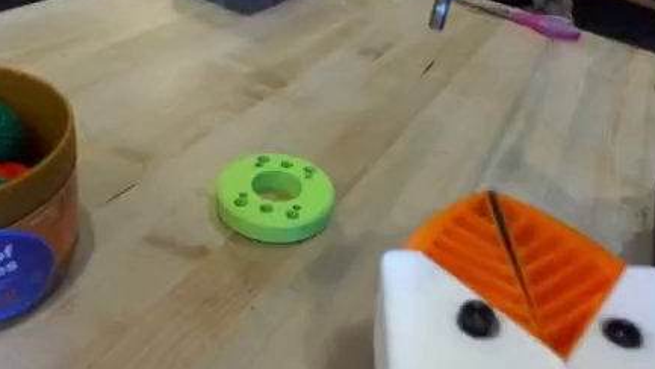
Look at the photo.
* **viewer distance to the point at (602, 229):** 46.5 centimetres
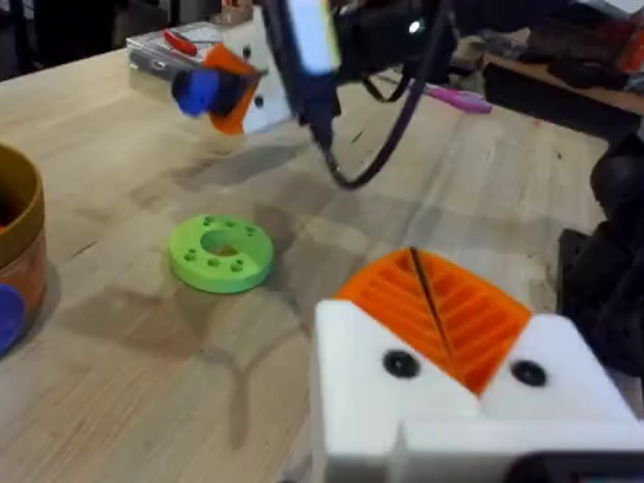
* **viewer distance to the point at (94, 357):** 31.7 centimetres
